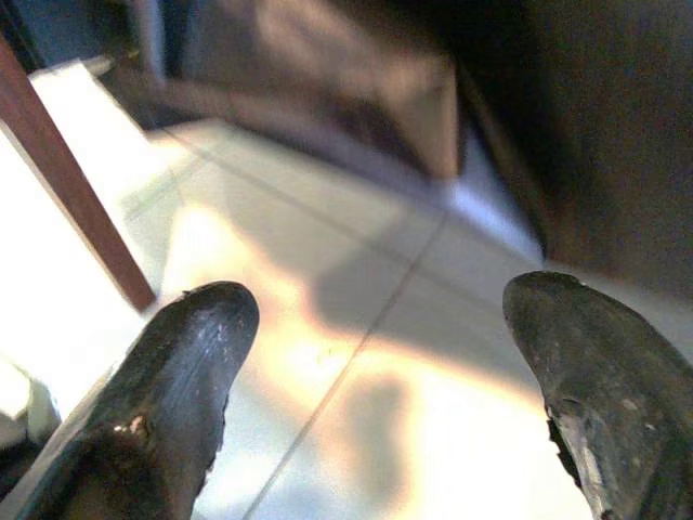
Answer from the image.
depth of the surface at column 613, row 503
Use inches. About 2.5 inches.
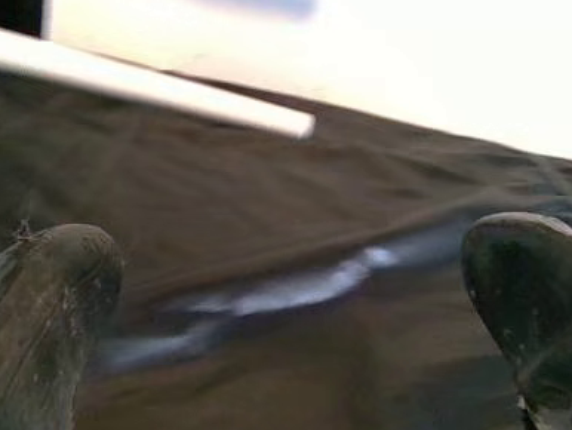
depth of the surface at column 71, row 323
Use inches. About 3.0 inches.
